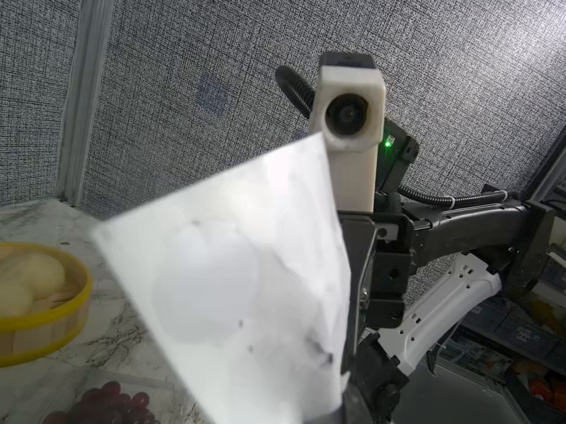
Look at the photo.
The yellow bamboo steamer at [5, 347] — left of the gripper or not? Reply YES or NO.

YES

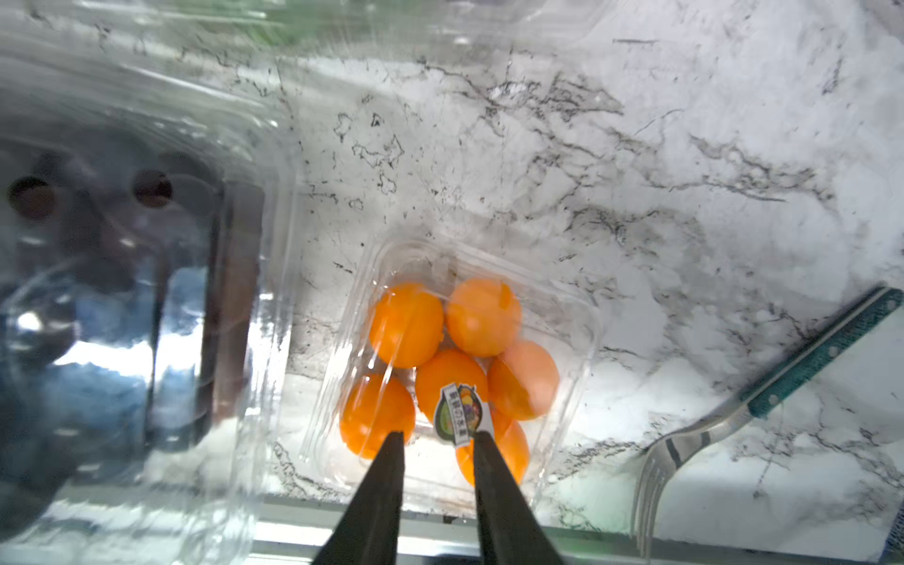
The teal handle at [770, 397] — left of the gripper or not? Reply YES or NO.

NO

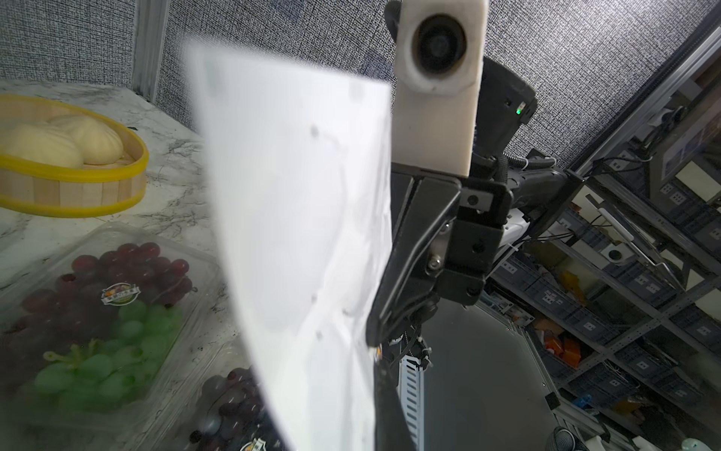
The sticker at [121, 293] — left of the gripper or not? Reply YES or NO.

YES

